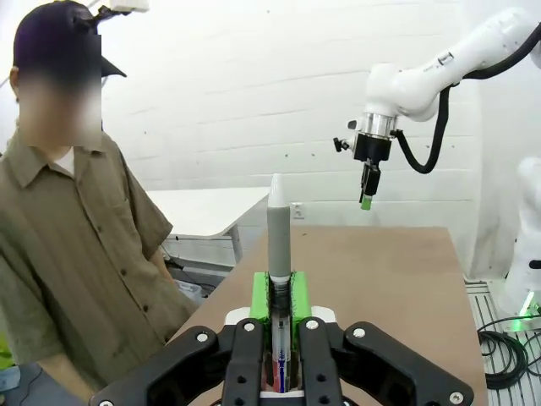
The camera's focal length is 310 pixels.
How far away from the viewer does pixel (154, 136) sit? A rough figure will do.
Roughly 229 centimetres.
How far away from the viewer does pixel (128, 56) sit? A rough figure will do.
Roughly 211 centimetres.
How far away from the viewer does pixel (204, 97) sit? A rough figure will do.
Roughly 201 centimetres.
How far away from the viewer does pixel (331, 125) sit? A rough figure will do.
Roughly 177 centimetres.
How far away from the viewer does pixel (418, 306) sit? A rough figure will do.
Roughly 56 centimetres.
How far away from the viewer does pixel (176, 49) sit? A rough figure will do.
Roughly 194 centimetres.
